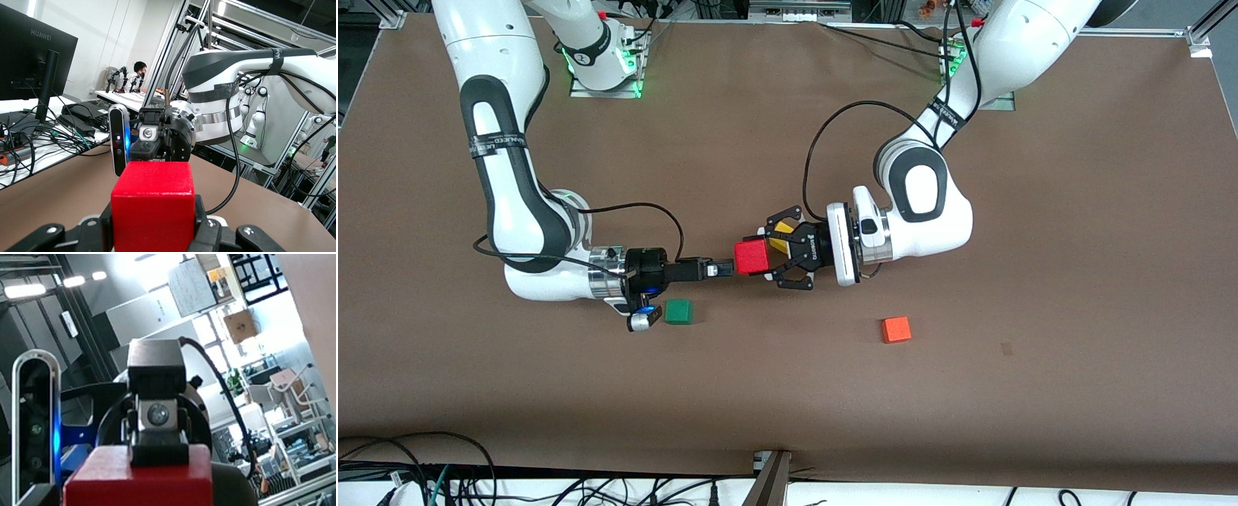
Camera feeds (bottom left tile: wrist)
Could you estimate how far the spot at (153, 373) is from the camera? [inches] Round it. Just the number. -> 8
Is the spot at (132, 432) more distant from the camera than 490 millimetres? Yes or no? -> No.
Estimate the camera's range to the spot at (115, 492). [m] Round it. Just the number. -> 0.18
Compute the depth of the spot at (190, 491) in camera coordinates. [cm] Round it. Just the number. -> 17
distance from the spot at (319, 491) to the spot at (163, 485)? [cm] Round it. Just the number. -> 147
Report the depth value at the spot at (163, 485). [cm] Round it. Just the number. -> 17
